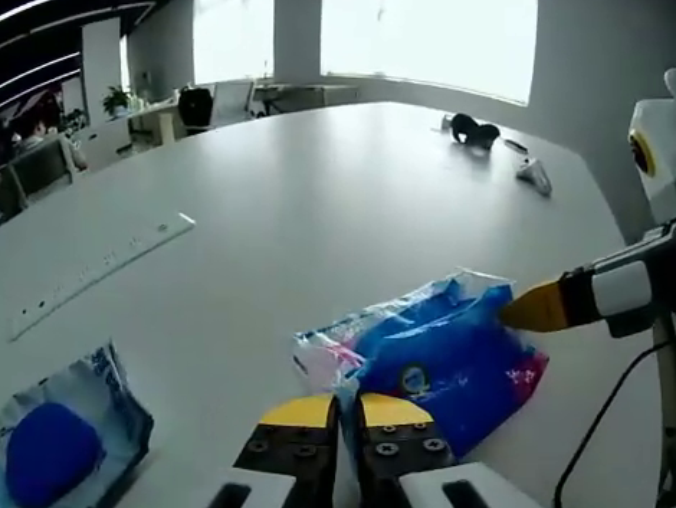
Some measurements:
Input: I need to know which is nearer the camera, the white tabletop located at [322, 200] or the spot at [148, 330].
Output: spot at [148, 330]
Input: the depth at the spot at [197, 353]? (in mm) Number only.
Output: 207
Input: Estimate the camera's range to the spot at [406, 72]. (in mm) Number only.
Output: 2007
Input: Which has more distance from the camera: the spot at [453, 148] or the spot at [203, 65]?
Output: spot at [203, 65]
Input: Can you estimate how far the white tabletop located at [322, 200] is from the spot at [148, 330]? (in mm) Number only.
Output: 287
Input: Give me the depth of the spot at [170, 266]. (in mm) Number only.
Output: 294
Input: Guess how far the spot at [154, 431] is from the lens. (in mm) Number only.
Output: 148
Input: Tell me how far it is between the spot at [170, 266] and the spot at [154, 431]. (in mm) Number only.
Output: 188
